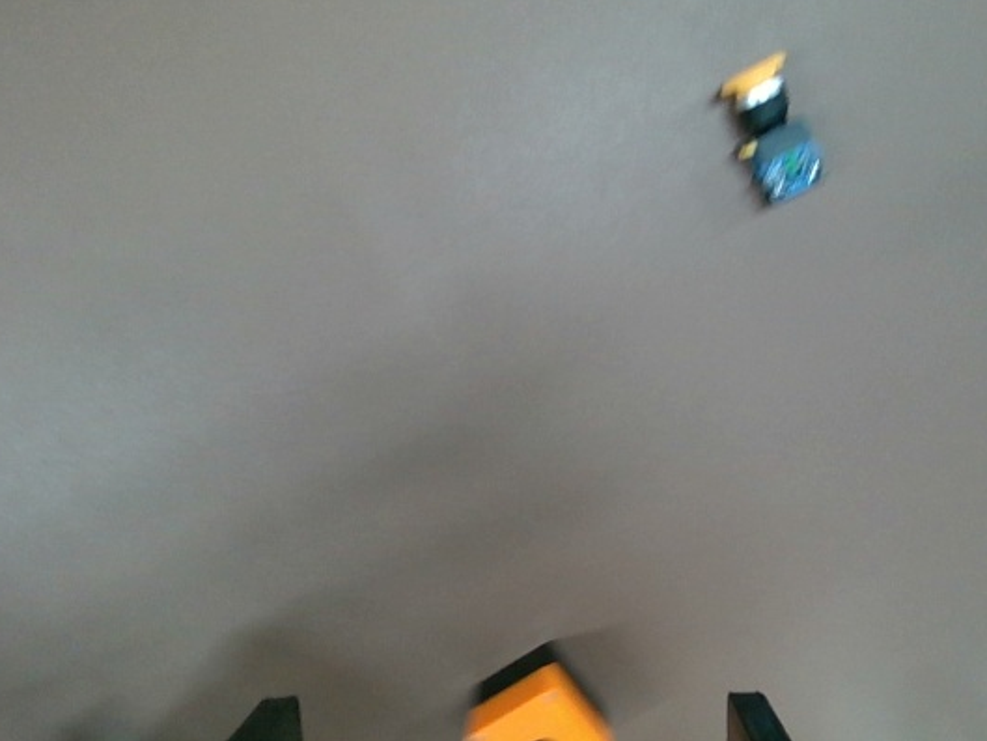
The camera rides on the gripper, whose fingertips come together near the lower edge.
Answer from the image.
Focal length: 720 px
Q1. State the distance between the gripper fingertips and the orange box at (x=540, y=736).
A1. Approx. 0.368 m

